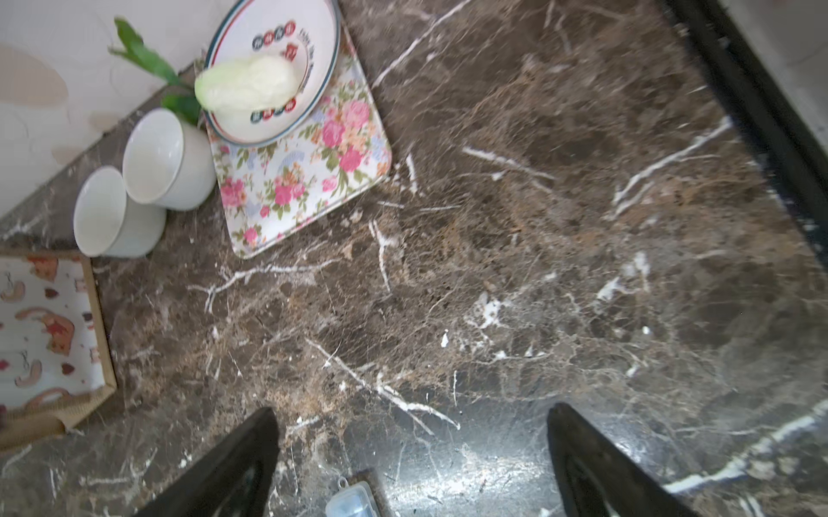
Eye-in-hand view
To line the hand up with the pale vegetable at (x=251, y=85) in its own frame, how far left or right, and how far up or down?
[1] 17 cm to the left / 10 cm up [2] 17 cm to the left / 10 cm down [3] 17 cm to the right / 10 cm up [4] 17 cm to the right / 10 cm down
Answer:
[1] 17 cm to the left / 10 cm up
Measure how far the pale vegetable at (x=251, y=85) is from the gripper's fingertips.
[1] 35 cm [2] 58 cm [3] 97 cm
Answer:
[1] 35 cm
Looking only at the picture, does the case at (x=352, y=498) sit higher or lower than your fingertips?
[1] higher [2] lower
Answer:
[2] lower
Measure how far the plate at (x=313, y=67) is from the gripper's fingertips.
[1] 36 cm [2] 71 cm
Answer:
[1] 36 cm
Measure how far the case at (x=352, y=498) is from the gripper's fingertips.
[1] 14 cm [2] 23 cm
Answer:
[2] 23 cm
